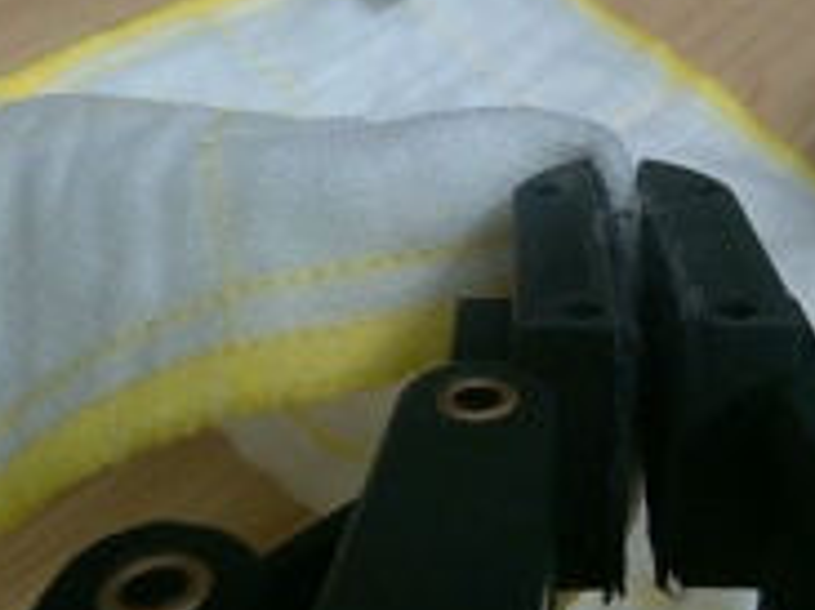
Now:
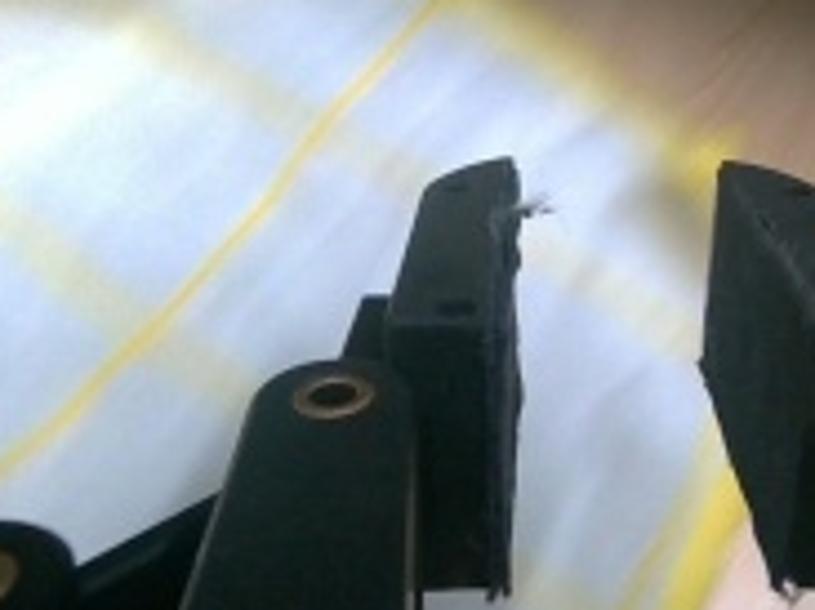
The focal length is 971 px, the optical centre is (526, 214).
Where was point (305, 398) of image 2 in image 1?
on the gripper
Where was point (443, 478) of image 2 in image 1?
on the gripper
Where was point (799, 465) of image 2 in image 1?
on the gripper
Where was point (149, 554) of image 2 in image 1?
on the gripper
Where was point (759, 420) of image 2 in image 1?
on the gripper
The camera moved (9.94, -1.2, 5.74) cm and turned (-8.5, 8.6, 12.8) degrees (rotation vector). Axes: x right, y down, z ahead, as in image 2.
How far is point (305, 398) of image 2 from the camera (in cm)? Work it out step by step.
In image 1: it moves with the camera, so can't triangulate
Depth ~ 7.2 cm
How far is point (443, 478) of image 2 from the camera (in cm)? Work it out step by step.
In image 1: it moves with the camera, so can't triangulate
Depth ~ 7.9 cm
